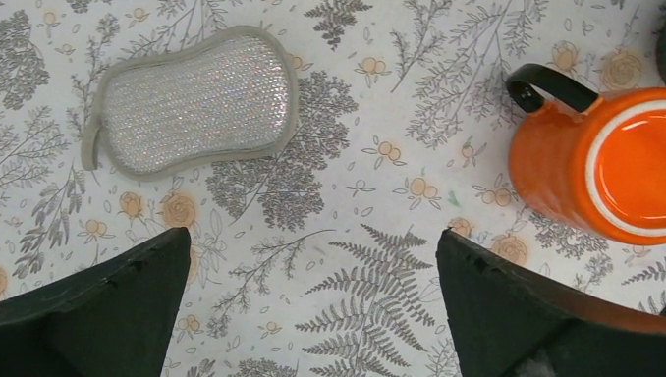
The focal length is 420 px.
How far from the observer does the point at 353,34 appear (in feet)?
0.987

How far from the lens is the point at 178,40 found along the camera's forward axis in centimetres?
30.8

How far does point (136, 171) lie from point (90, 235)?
2.97 inches

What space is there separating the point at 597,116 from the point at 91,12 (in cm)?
34.4

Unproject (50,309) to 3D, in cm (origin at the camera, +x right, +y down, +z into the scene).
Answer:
(-5.1, 2.2, 7.4)

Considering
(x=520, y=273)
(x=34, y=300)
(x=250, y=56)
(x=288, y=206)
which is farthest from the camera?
(x=288, y=206)

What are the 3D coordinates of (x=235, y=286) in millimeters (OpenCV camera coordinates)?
(-77, 76, 328)

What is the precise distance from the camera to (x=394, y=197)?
31.3cm

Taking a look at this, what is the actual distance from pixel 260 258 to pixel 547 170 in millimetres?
206

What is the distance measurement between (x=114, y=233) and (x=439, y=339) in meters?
0.267

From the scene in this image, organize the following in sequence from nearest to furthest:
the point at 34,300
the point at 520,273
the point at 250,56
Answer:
the point at 34,300 < the point at 520,273 < the point at 250,56

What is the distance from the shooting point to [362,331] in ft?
1.072

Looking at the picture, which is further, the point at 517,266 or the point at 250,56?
the point at 250,56

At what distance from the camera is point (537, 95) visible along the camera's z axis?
282 mm

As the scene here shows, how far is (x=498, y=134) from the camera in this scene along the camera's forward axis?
0.996 feet

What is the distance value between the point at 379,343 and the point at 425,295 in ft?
0.171

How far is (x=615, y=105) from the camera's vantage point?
0.218 m

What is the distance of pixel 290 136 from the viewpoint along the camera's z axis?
0.982 ft

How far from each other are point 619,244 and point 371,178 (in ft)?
0.600

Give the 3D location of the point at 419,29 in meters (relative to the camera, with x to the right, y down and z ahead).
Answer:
(0.061, -0.112, 0.298)

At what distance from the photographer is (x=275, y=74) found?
292 millimetres

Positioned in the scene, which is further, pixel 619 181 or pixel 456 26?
pixel 456 26

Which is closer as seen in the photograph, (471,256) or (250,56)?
(471,256)
